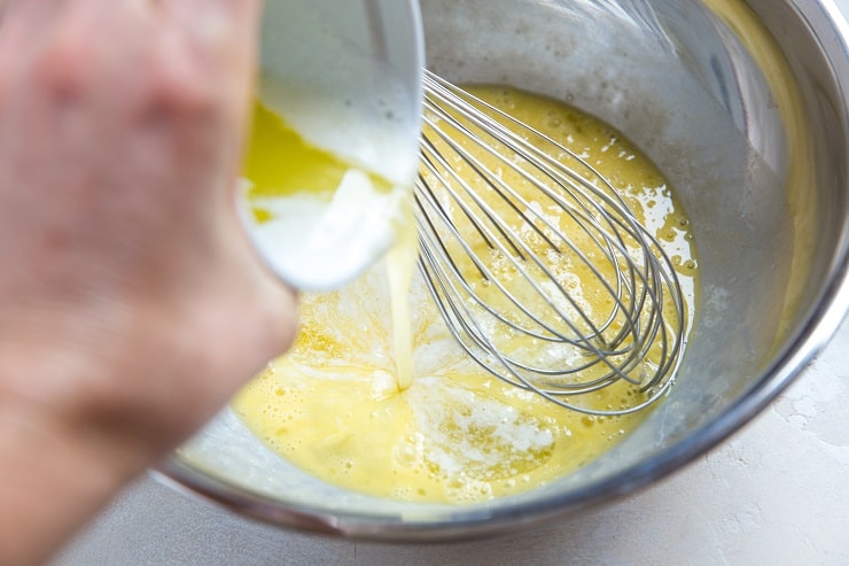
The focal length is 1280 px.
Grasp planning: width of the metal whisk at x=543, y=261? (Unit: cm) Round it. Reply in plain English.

For the metal whisk at x=543, y=261, the width is 7 cm.

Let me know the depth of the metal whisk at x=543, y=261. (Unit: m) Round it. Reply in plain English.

From the viewpoint of this photo, the metal whisk at x=543, y=261 is 0.43 m away.

